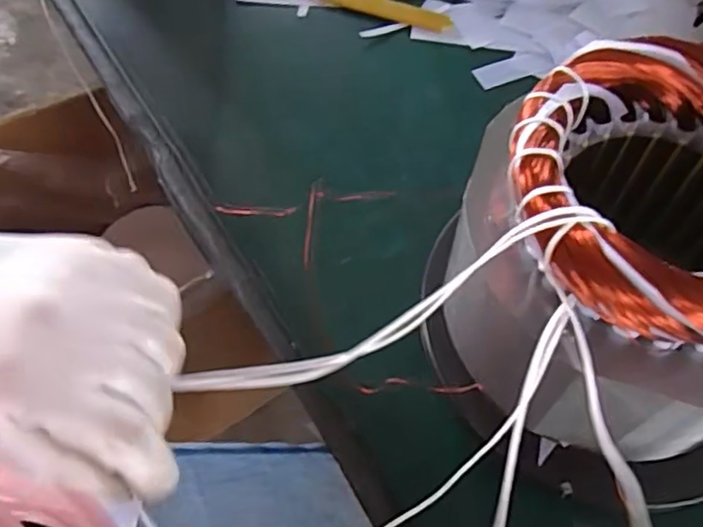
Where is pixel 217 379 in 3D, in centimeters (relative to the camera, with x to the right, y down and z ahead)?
(-5.7, 5.1, 28.2)

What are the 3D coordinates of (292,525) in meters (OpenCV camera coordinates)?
(-0.041, 0.192, 0.471)

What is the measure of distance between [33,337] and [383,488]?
0.575 ft

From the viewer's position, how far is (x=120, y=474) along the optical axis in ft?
0.82

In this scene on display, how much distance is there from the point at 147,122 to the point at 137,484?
0.870 feet

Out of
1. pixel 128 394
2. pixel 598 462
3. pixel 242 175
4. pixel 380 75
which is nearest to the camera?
pixel 128 394

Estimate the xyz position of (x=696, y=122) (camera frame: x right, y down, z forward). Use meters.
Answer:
(0.148, -0.060, 0.259)

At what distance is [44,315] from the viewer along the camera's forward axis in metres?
0.24

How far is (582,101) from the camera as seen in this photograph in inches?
9.33

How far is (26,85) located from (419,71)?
4.528 ft

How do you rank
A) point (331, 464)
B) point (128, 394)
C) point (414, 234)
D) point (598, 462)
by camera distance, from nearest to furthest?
point (128, 394), point (598, 462), point (414, 234), point (331, 464)

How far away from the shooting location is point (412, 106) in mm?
437

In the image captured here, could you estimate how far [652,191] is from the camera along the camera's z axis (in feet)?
0.92

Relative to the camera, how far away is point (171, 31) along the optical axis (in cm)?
49.4

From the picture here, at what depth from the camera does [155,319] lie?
0.904 ft

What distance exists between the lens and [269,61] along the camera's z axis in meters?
0.47

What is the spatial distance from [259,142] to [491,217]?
225mm

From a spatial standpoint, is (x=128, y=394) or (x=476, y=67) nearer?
(x=128, y=394)

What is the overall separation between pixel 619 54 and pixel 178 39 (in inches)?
13.86

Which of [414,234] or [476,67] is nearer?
[414,234]

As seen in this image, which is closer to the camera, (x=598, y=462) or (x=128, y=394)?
(x=128, y=394)

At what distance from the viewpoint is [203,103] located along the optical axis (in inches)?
17.70

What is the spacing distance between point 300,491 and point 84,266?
28.6 centimetres
